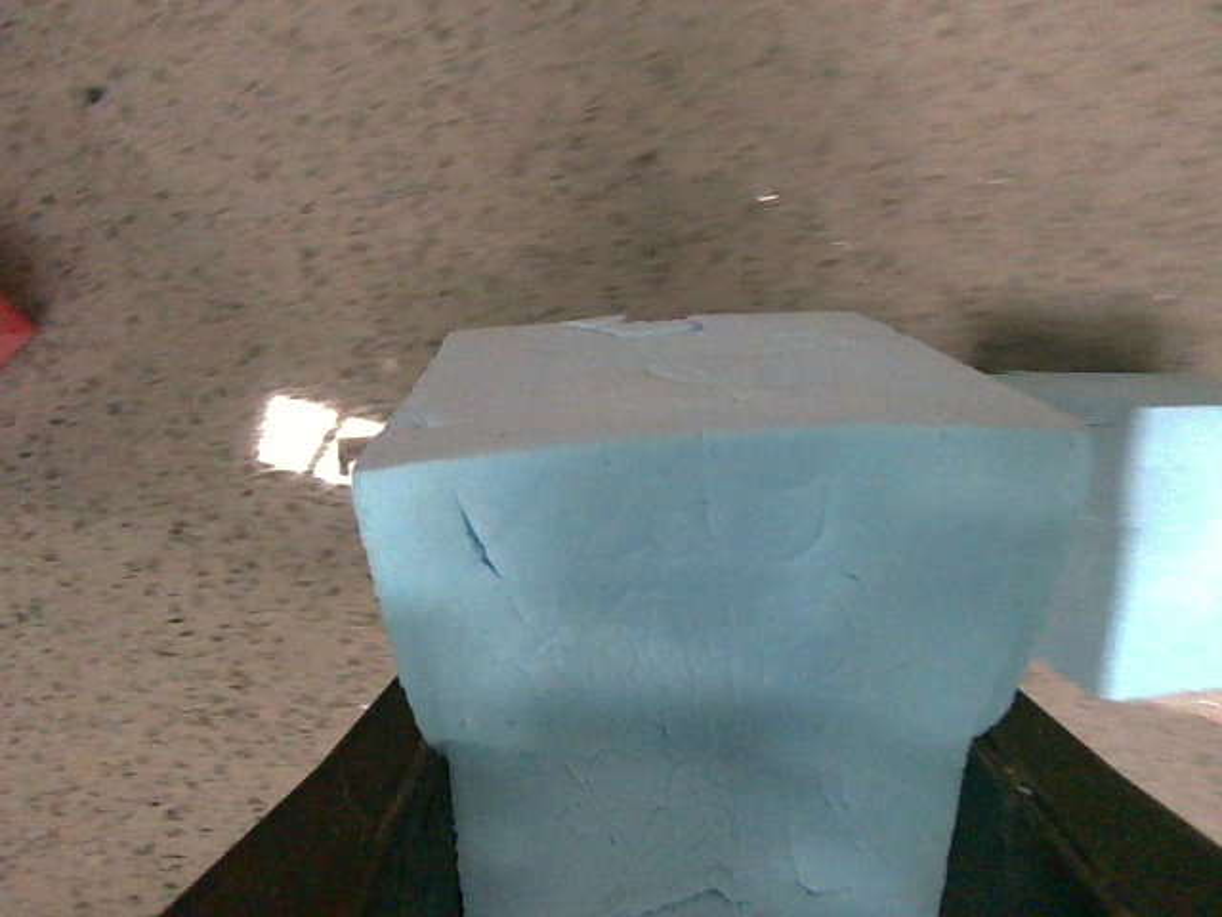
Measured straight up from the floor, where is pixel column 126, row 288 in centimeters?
0.0 centimetres

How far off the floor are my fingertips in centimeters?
8.6 centimetres

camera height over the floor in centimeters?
17.9 centimetres

